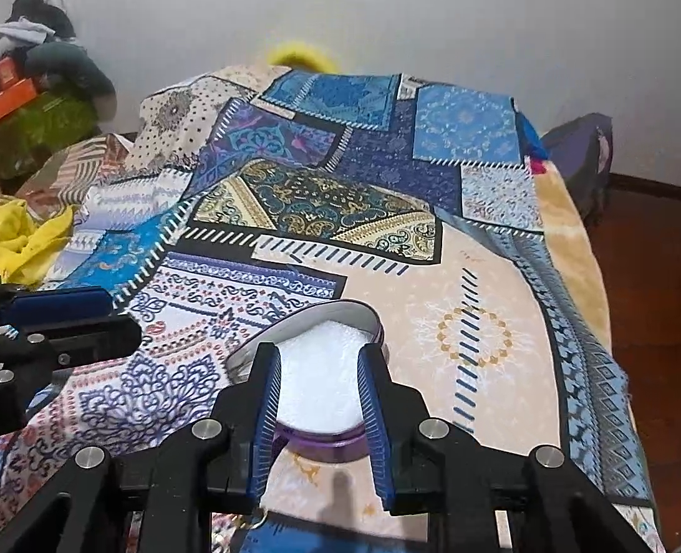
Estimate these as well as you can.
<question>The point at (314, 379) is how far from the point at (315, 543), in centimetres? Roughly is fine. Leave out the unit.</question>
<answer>10</answer>
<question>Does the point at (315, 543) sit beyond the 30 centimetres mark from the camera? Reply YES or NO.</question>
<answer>NO</answer>
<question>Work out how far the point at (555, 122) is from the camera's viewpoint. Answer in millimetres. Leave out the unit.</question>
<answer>1300</answer>
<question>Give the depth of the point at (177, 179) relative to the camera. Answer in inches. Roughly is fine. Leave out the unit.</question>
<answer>21</answer>
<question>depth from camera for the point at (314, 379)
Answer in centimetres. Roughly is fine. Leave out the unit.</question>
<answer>22</answer>
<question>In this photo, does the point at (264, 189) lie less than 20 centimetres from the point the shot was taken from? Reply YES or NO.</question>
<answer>NO</answer>
